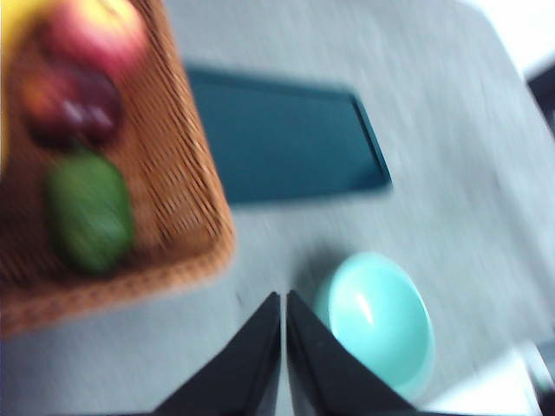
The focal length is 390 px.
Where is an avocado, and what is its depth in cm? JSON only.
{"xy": [88, 201], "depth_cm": 24.5}
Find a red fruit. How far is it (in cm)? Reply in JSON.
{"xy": [70, 101], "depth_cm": 25.9}
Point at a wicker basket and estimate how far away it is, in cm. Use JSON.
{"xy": [184, 243], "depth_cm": 30.5}
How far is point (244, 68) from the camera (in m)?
0.459
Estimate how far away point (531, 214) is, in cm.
72.6
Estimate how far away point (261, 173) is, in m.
0.410
